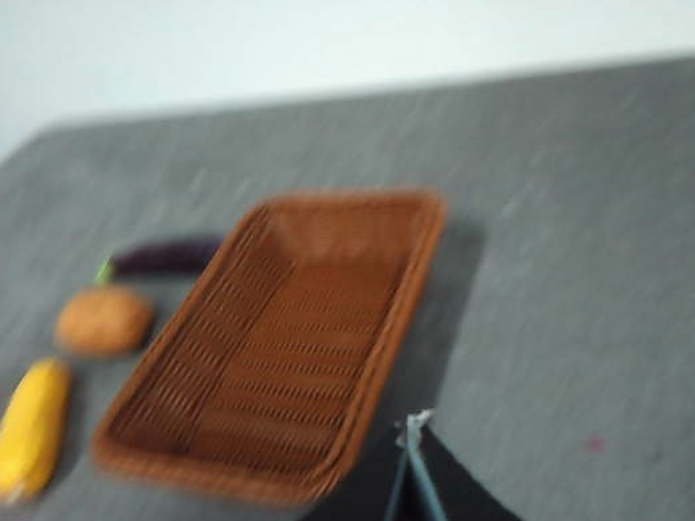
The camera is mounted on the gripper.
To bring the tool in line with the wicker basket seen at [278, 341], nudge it left.
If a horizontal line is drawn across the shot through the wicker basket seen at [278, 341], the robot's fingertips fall below it.
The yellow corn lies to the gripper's left.
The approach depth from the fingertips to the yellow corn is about 0.288 meters.
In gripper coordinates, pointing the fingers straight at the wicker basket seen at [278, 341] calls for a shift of 0.113 meters left and 0.125 meters down.
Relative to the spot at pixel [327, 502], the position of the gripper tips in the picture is higher.
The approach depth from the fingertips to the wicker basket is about 0.345 meters.
